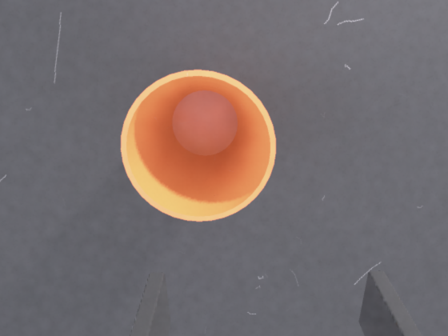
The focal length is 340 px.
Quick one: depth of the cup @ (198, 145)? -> 288 millimeters
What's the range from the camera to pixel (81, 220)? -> 310 millimeters
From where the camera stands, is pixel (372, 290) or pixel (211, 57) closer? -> pixel (372, 290)
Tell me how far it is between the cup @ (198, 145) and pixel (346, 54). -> 142 millimeters
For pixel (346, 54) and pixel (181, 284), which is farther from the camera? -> pixel (181, 284)
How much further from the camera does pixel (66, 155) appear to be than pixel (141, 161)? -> 85 millimeters
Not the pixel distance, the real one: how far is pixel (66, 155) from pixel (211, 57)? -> 149 millimeters
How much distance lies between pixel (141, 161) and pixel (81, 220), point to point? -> 139 millimeters
